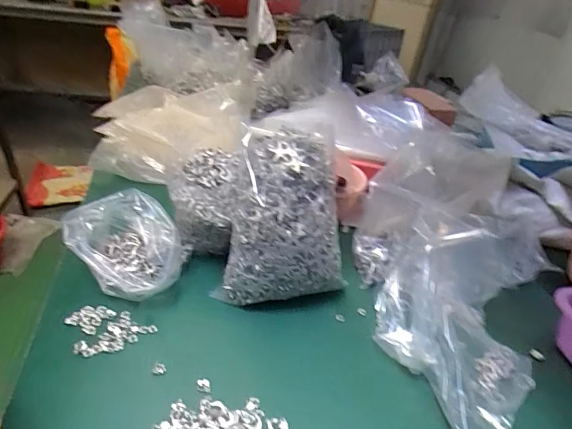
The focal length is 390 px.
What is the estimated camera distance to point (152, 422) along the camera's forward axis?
387 millimetres

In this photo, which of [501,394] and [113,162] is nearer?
[501,394]

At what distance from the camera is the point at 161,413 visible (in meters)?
0.396

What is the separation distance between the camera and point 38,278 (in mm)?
1434

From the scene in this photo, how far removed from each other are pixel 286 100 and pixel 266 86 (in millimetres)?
69

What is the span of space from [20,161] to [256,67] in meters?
1.634

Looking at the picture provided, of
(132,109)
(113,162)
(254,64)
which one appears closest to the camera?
(113,162)

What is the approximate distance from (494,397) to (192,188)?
18.48 inches

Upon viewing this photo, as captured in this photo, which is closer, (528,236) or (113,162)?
(528,236)

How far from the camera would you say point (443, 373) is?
45.0cm

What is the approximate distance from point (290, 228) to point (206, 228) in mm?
140

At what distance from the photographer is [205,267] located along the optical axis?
598 millimetres

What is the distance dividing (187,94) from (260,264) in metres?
0.774

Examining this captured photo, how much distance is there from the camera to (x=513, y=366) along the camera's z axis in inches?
19.79

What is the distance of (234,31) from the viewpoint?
1719mm

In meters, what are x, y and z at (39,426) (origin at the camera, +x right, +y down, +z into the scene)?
(-0.238, 0.204, 0.368)

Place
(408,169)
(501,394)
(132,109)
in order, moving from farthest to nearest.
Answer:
1. (132,109)
2. (408,169)
3. (501,394)

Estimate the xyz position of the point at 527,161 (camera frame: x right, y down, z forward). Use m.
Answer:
(0.431, -0.095, 0.702)

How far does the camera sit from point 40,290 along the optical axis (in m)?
1.401

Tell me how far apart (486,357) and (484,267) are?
15.6cm

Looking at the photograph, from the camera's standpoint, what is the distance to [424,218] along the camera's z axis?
22.50 inches

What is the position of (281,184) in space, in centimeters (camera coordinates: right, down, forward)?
(-0.6, -3.7, 48.0)
